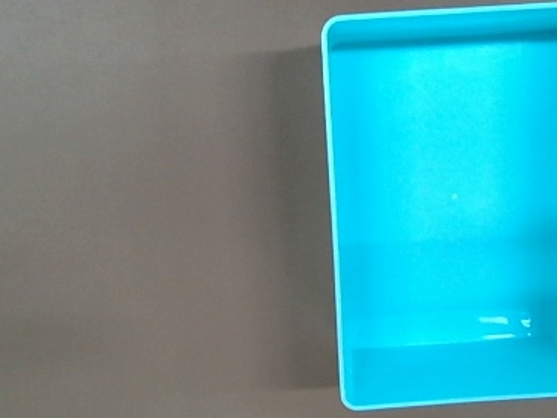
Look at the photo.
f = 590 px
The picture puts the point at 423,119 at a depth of 54.1cm.
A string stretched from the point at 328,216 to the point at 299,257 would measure 4.9cm.
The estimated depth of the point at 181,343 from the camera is 59.2cm.
